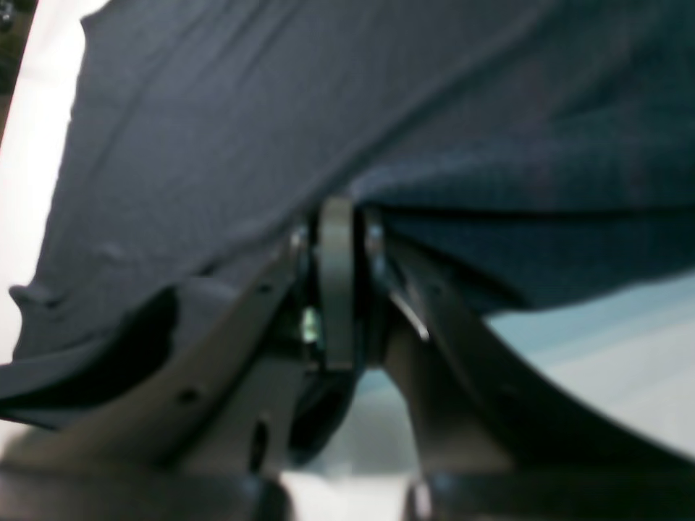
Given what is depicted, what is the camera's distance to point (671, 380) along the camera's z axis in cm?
13.5

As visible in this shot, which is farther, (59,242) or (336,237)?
(59,242)

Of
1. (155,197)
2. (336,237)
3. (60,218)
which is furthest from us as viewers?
(60,218)

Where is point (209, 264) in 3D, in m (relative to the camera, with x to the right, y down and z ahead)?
(-0.096, 0.003, 0.278)

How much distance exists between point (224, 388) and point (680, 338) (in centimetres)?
15.5

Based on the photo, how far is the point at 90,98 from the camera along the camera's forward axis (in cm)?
47.7

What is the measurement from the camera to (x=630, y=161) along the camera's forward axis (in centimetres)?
13.1

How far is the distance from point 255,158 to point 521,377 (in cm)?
25.6

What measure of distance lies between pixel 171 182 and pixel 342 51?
0.18 m

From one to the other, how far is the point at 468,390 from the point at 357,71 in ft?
0.77

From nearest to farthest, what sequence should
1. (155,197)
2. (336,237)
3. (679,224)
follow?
(336,237), (679,224), (155,197)

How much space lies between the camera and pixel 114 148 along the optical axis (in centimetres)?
40.8

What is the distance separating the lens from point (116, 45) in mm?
472

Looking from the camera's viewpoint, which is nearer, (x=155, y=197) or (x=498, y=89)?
(x=498, y=89)

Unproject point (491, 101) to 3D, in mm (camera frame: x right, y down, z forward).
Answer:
(71, -79, 195)

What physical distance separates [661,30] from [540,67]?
0.05 metres

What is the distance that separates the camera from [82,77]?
0.51 meters

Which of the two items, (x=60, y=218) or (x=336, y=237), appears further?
(x=60, y=218)

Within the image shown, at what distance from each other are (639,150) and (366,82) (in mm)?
158

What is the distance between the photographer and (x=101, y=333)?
1.101 feet

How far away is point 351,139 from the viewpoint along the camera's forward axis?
9.40 inches

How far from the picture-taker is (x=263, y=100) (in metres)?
0.29

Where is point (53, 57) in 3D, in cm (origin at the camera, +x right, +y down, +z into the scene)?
(-44.5, -30.8, 60.1)
